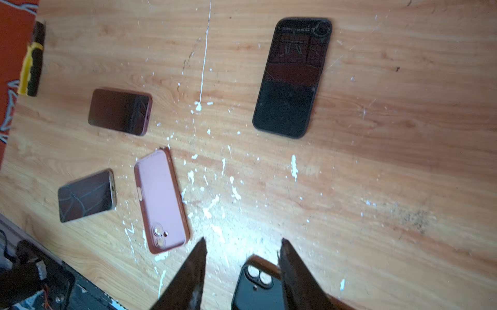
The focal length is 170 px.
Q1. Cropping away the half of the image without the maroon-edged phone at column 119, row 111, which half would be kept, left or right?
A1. left

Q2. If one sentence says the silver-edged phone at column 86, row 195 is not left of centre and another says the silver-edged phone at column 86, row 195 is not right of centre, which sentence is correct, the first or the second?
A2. the second

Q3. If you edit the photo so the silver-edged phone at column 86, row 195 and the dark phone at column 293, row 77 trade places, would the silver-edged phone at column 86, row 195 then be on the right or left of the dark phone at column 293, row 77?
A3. right

